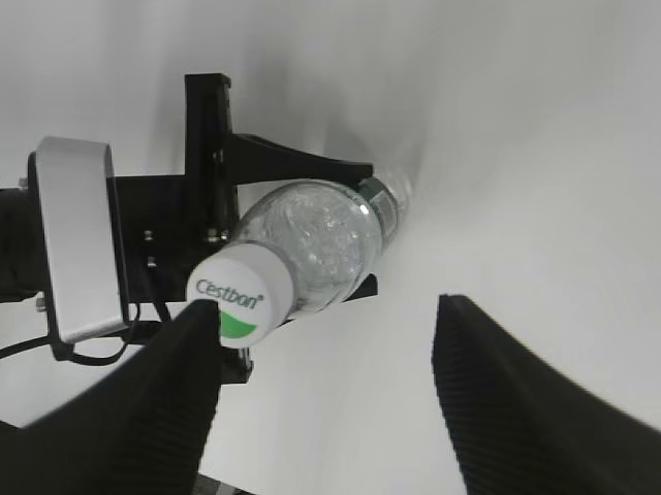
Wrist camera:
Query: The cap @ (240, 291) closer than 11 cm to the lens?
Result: nope
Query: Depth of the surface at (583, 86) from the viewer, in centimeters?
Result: About 29.9 cm.
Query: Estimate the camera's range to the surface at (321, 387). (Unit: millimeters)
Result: Its depth is about 382 mm.
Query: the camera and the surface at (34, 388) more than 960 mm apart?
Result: nope
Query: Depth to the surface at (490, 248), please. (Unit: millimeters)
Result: Around 328 mm.
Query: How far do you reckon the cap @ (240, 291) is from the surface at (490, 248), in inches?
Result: Roughly 8.2 in in a straight line.
